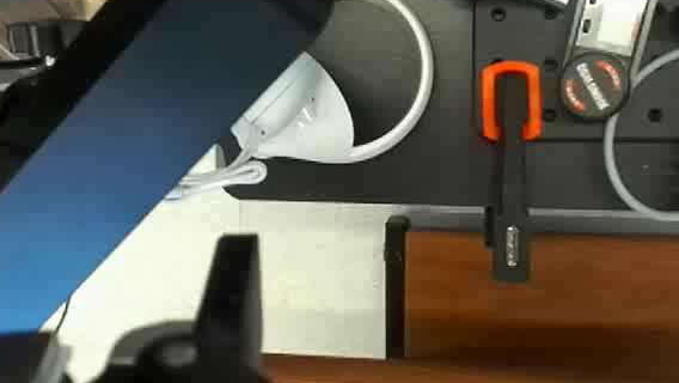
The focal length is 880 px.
<question>How far is pixel (374, 52) from where the picture was taken?</question>
<answer>roughly 45.9 cm</answer>
<question>Guess how far pixel (603, 11) is from the lens.</question>
<answer>roughly 42.0 cm</answer>
<question>What is the true 3D distance from pixel (372, 103) to pixel (454, 198)?</question>
<answer>roughly 6.7 cm</answer>
<question>Can you tell how far pixel (372, 103) is from the camera?</question>
<answer>roughly 46.3 cm</answer>
<question>Work out how far pixel (454, 198) is from the camera's viewpoint.</question>
<answer>roughly 46.9 cm</answer>
<question>Estimate the distance between the camera and pixel (495, 150).</question>
<answer>roughly 45.8 cm</answer>
<question>What's the camera's distance to pixel (610, 117)?</question>
<answer>roughly 43.5 cm</answer>
